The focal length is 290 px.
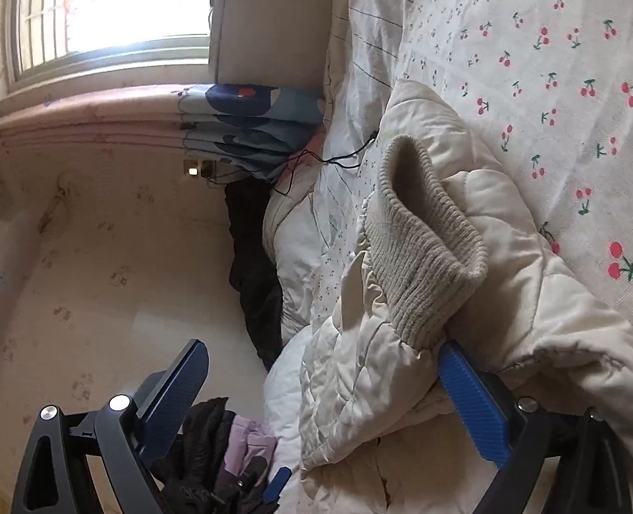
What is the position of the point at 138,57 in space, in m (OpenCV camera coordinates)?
(-0.752, -0.844, 0.825)

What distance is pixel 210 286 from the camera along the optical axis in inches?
45.62

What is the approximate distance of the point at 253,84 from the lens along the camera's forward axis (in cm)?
80.9

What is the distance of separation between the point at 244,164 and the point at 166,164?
449mm

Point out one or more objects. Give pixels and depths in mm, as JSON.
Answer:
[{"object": "ribbed cuff", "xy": [422, 247], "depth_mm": 101}]

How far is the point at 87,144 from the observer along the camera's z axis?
84.8 cm

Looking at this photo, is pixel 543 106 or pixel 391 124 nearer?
pixel 543 106

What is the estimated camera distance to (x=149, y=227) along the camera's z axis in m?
1.287

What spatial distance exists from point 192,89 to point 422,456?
104.4 centimetres

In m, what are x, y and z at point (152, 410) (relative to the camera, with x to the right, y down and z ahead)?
(-0.048, 0.045, 0.066)

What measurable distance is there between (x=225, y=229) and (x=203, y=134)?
54.0cm

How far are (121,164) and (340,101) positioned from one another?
3.524 ft

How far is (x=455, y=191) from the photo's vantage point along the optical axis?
5.13 inches

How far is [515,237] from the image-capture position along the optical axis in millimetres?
104

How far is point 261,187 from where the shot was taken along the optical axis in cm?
103.3

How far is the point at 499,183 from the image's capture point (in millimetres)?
122

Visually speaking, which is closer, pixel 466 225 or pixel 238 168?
pixel 466 225

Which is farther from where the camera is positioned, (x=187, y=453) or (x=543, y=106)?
(x=187, y=453)
